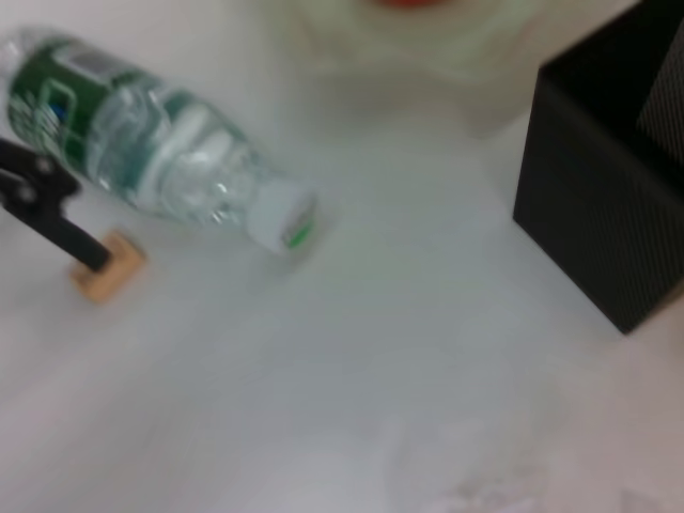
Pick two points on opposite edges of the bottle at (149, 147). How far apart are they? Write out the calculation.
True span ≈ 5.5 cm
Endpoints: (123, 199), (179, 88)
Span in pixels = sqrt((179 - 123)^2 + (199 - 88)^2) = 124 px
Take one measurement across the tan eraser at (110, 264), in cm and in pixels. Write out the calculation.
True span ≈ 3.2 cm
Endpoints: (81, 292), (132, 244)
Span in pixels = sqrt((132 - 81)^2 + (292 - 244)^2) = 70 px
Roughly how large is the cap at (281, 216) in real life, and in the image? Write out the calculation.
True span ≈ 3.0 cm
Endpoints: (265, 246), (299, 184)
Span in pixels = sqrt((299 - 265)^2 + (246 - 184)^2) = 71 px
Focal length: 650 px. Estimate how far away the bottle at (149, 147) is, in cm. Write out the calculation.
Depth = focal length * true span / span in pixels = 650 * 5.5 / 124 = 28.8 cm
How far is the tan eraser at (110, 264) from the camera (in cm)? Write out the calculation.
Depth = focal length * true span / span in pixels = 650 * 3.2 / 70 = 29.7 cm
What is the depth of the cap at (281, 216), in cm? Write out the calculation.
Depth = focal length * true span / span in pixels = 650 * 3.0 / 71 = 27.5 cm
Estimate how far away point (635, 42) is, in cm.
21.2
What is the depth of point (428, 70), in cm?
32.9
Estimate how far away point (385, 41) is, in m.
0.338
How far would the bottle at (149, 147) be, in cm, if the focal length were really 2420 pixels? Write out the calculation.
Depth = focal length * true span / span in pixels = 2420 * 5.5 / 124 = 107.3 cm
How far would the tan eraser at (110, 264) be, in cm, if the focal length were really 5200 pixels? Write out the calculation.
Depth = focal length * true span / span in pixels = 5200 * 3.2 / 70 = 237.7 cm
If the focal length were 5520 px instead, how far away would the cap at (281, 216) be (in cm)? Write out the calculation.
Depth = focal length * true span / span in pixels = 5520 * 3.0 / 71 = 233.2 cm
